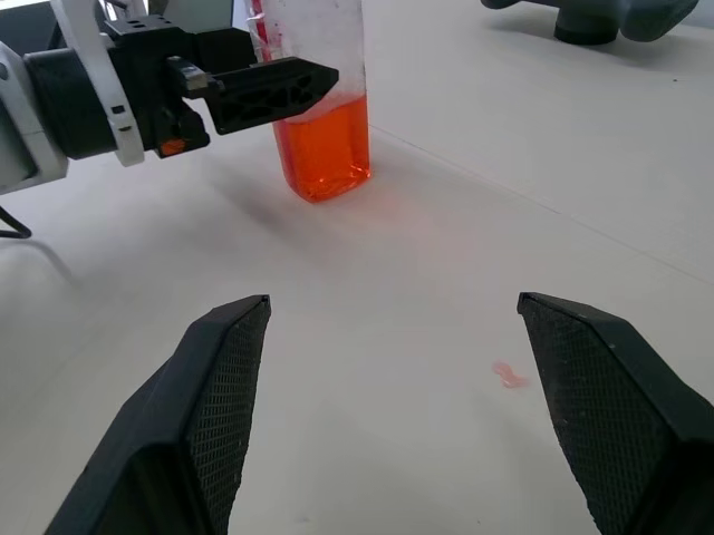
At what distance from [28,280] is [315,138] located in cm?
19.6

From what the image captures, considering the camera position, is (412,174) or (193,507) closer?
(193,507)

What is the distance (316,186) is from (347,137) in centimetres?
3.8

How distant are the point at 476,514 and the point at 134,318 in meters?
0.20

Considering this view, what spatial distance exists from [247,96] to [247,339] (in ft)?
0.53

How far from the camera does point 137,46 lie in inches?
7.96

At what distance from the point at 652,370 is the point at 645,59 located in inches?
18.81

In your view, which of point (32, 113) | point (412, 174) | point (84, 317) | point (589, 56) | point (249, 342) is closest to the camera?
point (249, 342)

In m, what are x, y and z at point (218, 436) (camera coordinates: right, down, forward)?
(-0.021, 0.026, 0.067)

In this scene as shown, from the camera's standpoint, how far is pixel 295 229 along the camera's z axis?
11.02 inches

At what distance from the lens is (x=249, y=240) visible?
27.5 cm

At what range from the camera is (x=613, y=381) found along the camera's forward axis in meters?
0.07

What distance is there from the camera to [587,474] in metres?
0.07

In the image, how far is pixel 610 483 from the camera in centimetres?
6.8

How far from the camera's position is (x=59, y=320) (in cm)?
24.0

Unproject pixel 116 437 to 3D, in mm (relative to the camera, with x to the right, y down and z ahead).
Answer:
(-32, 23, 58)

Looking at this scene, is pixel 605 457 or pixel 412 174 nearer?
pixel 605 457

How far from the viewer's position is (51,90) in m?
0.20

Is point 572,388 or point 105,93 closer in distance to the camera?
point 572,388

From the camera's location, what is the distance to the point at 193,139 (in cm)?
23.7

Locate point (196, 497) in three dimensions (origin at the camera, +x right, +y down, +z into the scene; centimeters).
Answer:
(-2.2, 3.2, 6.1)

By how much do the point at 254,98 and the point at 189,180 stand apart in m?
0.14

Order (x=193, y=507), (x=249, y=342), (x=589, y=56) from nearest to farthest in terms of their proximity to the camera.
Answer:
(x=193, y=507) < (x=249, y=342) < (x=589, y=56)
